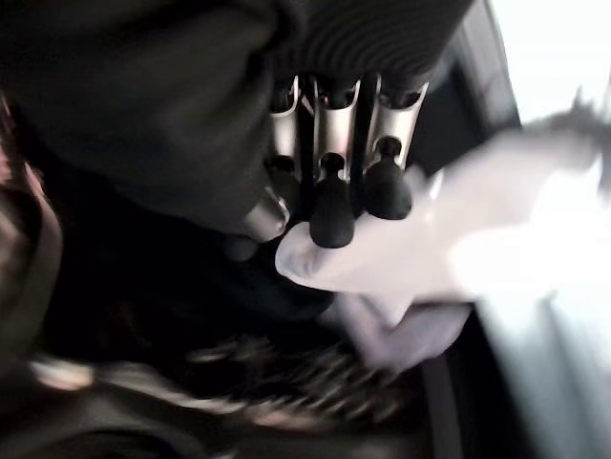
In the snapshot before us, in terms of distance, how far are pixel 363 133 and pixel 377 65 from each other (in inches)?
1.67

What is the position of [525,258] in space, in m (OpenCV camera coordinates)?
(0.124, 0.008, 0.160)

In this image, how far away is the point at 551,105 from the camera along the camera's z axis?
0.177 m

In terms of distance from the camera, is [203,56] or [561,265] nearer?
[203,56]

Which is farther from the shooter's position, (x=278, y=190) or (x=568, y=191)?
(x=568, y=191)

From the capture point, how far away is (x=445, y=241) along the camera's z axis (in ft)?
0.499

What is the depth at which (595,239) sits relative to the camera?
0.514ft

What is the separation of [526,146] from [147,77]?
0.178m

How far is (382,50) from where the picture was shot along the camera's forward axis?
64 millimetres

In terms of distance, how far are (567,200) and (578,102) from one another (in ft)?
0.220

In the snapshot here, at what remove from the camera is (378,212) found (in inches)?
4.14

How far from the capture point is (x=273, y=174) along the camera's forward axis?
10.6 centimetres

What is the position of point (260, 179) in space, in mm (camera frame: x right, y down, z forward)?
(-9, -18, 84)

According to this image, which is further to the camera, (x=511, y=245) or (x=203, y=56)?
(x=511, y=245)

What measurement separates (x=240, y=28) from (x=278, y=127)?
0.048 metres

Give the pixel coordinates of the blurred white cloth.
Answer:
(449, 254)

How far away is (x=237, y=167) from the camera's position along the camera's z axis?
0.072m

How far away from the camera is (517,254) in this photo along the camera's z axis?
15.9cm
